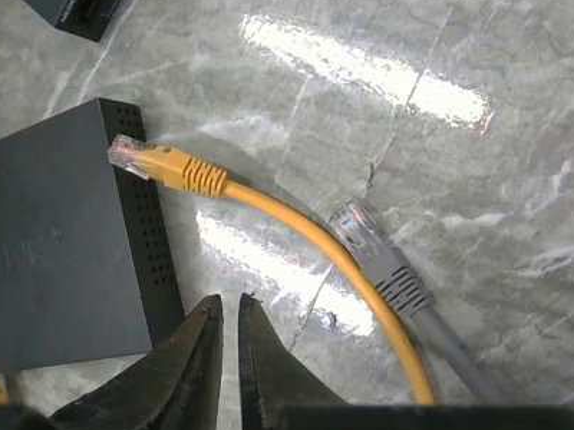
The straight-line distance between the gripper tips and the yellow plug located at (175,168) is 7.0 cm.
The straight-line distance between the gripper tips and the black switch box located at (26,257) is 12.4 cm.
